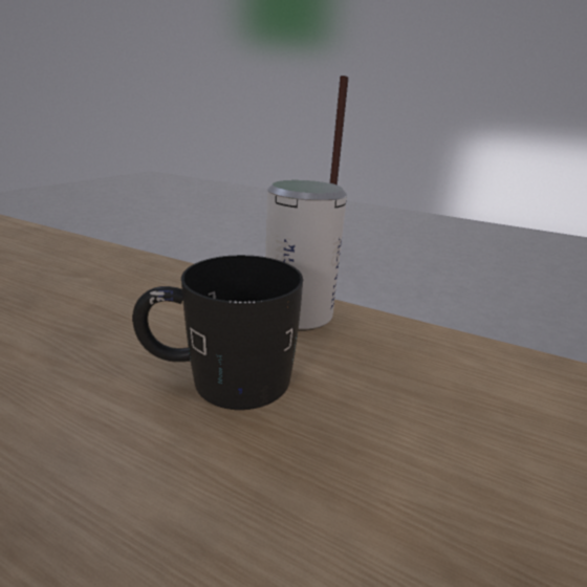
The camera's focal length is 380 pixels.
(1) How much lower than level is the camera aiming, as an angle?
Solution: around 26°
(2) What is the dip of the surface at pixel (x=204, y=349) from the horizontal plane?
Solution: around 87°
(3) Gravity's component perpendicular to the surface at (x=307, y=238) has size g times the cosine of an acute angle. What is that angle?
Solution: around 90°
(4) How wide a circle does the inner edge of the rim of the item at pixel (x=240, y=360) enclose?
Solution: around 0.074 m
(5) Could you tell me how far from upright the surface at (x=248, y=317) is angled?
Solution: around 0°
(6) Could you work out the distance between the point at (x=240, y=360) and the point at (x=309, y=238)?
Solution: around 0.119 m
